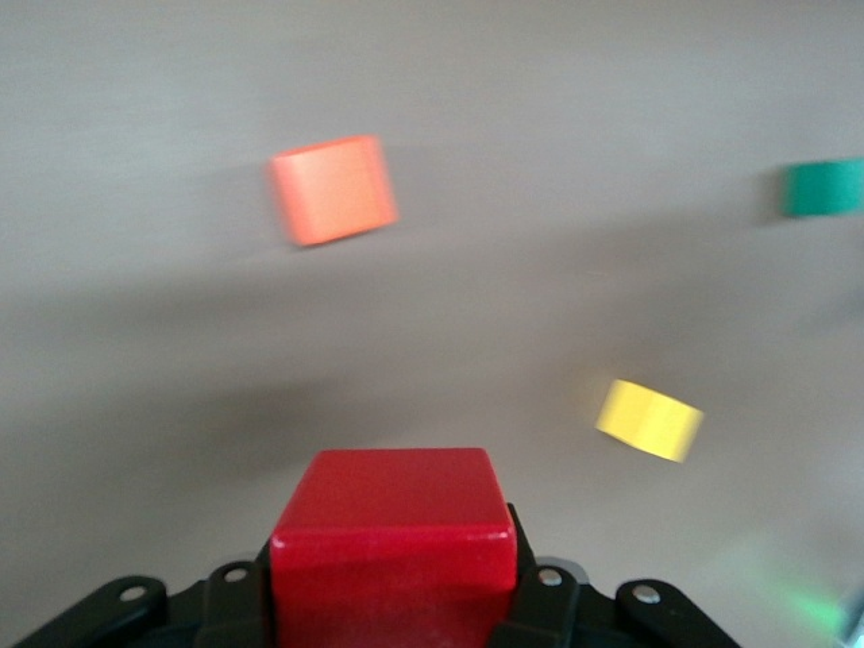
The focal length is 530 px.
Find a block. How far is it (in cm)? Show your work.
Location: (394, 540)
Opposite edges: (270, 548), (515, 548)
Size in pixels = 515 − 270 = 245 px
Physical size ≈ 5.1 cm
Distance from the camera = focal length × physical size / size in pixels = 530 × 5.1 / 245 = 11.0 cm
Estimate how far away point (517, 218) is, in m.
0.392
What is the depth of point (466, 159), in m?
0.366
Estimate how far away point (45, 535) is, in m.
0.299
